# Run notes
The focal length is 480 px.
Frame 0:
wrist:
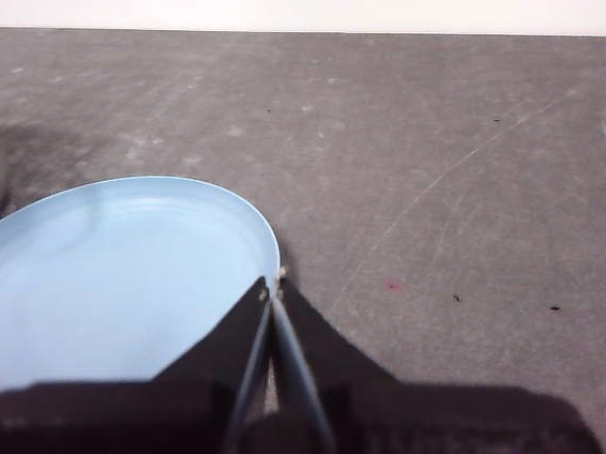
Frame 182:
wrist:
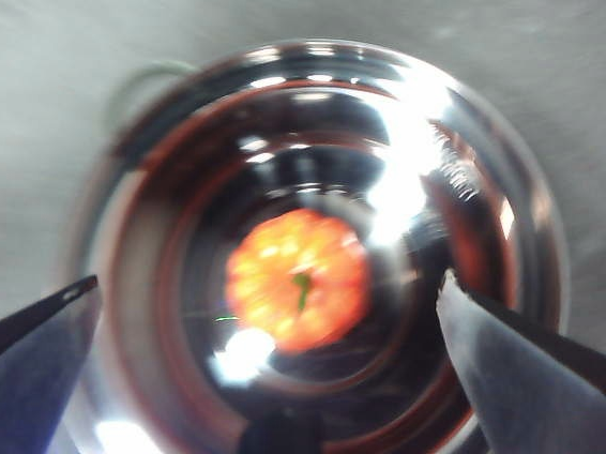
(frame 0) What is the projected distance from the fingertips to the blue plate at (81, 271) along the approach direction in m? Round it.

0.16

